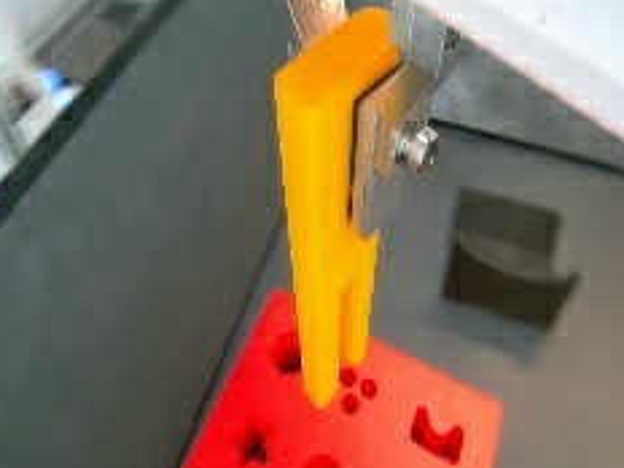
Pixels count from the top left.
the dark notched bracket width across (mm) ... 119
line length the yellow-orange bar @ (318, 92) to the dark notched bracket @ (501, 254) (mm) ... 441
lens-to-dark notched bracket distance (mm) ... 497
